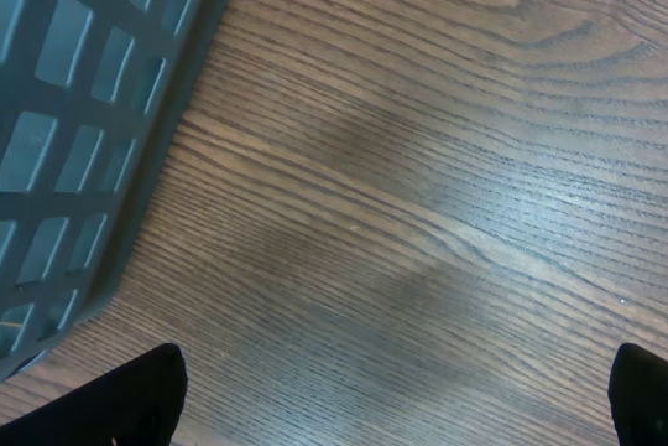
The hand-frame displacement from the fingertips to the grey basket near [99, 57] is 10.0 cm left, 6.3 cm up and 7.7 cm forward.
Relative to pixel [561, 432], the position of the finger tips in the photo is higher.
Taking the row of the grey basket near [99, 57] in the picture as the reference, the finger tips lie below it.
